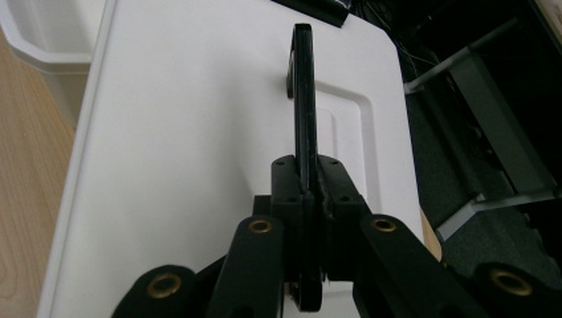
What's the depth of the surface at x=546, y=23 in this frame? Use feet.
Approx. 3.5 ft
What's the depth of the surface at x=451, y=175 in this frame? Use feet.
Approx. 5.3 ft
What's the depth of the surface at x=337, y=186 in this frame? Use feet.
Approx. 0.3 ft
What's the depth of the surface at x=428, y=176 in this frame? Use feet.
Approx. 5.0 ft
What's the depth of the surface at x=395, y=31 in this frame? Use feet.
Approx. 6.0 ft
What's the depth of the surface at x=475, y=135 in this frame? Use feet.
Approx. 6.2 ft
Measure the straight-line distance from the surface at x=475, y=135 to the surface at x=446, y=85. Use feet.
Approx. 1.3 ft
